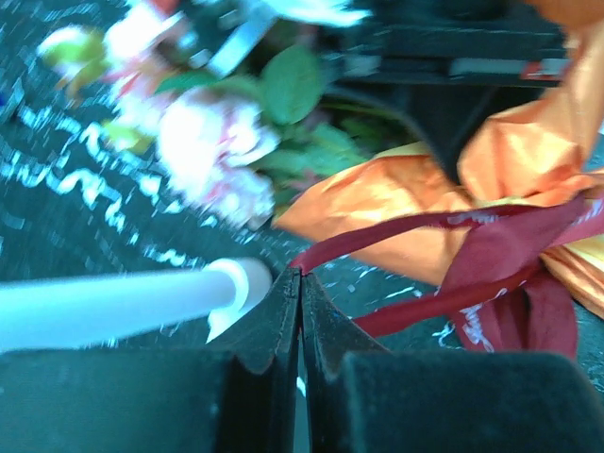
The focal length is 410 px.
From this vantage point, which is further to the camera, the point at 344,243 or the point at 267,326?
the point at 344,243

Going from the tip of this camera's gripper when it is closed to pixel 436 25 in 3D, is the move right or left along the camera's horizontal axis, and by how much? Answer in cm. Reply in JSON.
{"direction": "right", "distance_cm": 5.0}

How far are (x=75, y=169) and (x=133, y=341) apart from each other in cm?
15.6

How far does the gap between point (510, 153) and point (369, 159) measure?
0.073m

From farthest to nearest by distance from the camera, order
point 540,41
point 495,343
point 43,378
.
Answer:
point 495,343
point 540,41
point 43,378

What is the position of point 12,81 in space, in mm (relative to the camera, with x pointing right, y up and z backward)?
(-272, 136, -383)

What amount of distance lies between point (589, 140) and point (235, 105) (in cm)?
17.4

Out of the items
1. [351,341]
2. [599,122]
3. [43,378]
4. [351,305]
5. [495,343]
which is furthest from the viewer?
[351,305]

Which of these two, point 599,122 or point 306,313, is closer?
point 306,313

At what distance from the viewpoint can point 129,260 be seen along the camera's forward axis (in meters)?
0.331

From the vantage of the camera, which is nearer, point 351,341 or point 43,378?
point 43,378

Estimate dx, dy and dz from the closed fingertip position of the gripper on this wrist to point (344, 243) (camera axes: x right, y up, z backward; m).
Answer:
(0.018, 0.012, -0.015)

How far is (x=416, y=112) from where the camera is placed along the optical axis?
18.8cm

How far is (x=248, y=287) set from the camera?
248 mm

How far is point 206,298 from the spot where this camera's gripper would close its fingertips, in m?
0.086

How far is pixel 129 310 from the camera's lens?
16.6 centimetres

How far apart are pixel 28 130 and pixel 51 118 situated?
0.096ft

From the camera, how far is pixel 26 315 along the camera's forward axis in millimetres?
129

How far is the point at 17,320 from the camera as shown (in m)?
0.126

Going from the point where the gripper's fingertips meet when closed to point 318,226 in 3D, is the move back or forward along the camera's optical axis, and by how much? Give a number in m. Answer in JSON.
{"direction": "forward", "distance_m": 0.089}

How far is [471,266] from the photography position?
200 mm

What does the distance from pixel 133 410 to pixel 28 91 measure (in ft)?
1.450

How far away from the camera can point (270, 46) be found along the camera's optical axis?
0.205 m

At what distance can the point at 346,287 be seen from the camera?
0.272m

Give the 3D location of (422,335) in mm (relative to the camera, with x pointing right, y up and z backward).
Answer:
(76, -69, -255)

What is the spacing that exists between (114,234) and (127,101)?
15.3cm

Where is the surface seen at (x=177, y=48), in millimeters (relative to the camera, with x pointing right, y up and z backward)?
(-65, 93, -215)
